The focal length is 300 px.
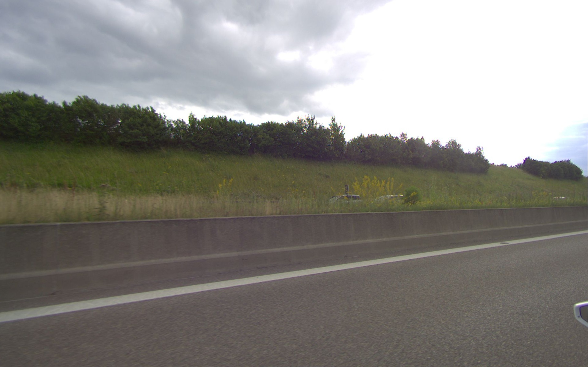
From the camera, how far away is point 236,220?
5.46 metres

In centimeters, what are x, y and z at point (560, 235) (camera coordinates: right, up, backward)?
(895, -161, -1021)

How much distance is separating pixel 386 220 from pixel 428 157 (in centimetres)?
6270

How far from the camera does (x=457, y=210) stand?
29.7 ft

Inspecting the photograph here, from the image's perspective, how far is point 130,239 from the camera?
4.62m

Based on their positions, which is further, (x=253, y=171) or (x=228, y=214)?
(x=253, y=171)

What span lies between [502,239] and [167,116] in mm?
39420

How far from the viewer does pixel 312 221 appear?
6.36 meters

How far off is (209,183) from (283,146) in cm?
1580

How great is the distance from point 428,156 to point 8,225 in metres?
68.6

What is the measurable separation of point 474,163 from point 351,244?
2978 inches

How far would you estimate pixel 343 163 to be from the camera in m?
51.0

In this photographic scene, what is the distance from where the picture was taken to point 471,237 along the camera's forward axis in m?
9.15

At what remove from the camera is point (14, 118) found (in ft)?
99.0

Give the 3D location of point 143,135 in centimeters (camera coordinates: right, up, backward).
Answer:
(-1758, 555, -3480)

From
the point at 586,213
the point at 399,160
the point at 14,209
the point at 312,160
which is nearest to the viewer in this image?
the point at 14,209

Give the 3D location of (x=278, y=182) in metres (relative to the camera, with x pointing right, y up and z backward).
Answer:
(-2.28, 0.46, -38.63)

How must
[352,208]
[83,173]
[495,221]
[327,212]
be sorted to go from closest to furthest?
[327,212] → [352,208] → [495,221] → [83,173]

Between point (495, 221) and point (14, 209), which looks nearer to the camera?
point (14, 209)

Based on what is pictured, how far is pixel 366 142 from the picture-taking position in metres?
54.2

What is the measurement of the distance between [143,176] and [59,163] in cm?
750

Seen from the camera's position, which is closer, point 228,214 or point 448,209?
point 228,214

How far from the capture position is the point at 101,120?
118 feet
